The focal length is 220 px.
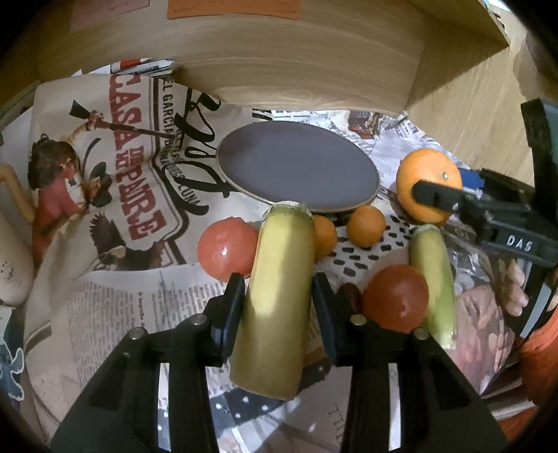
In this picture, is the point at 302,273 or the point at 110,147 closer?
the point at 302,273

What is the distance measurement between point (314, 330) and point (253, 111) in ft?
1.13

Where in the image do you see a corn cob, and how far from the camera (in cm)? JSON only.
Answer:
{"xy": [276, 296], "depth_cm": 9.9}

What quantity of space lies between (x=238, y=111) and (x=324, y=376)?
1.202ft

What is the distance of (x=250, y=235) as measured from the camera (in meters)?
0.14

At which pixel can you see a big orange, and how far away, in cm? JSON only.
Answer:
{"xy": [424, 167], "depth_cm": 14.1}

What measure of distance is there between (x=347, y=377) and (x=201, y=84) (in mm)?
407

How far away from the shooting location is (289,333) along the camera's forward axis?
0.09 meters

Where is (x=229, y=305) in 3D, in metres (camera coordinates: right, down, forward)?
(-0.022, 0.035, 0.087)

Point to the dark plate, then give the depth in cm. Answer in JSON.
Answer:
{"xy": [296, 171], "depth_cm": 24.3}

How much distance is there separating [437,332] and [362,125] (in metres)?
0.43

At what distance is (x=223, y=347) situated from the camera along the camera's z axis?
69mm

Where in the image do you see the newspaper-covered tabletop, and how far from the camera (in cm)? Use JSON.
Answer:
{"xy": [133, 307], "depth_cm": 11.6}

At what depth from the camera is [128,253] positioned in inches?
5.82

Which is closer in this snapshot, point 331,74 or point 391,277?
point 391,277

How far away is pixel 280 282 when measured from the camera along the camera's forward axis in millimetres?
104

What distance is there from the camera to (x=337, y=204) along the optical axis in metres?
0.20

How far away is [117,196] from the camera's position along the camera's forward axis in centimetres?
19.3

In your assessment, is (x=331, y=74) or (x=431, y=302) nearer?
(x=431, y=302)

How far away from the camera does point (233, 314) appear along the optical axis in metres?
0.08

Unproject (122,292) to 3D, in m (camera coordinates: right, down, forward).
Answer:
(-0.115, 0.050, 0.121)
